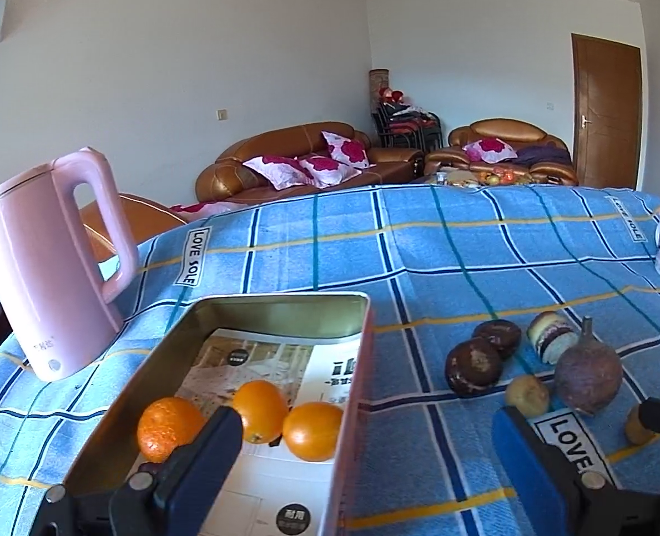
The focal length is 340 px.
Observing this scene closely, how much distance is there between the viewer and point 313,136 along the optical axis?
3003 mm

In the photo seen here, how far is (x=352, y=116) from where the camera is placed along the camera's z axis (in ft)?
12.572

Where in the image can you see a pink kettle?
(51, 266)

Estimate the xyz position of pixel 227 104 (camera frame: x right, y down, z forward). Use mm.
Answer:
(-866, -1371, 2502)

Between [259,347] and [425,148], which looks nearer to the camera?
[259,347]

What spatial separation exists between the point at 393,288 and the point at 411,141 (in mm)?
3756

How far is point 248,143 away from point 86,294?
98.32 inches

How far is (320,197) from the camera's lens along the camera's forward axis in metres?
0.444

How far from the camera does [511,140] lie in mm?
3112

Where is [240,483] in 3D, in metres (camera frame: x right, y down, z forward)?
(-0.054, 0.118, 0.159)

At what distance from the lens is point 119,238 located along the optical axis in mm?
307

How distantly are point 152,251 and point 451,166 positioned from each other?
3151 mm

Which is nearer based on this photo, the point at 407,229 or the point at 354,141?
the point at 407,229

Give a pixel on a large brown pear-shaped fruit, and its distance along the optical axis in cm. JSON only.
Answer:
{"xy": [588, 371], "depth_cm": 14.7}

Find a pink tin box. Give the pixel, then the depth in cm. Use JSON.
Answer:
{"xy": [345, 438], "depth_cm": 13.5}

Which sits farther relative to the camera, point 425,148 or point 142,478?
point 425,148

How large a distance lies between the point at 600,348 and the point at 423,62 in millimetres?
4533

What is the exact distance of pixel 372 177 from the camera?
8.762 ft

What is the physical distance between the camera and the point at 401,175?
2.999 meters

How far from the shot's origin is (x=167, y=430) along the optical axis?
16.0cm
